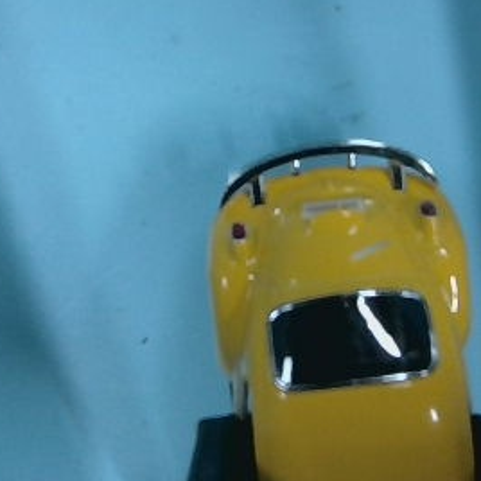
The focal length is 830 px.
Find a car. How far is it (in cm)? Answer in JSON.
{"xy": [343, 397], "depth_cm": 13.4}
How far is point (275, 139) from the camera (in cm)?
17.5
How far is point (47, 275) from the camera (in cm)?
18.2
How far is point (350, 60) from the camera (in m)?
0.17
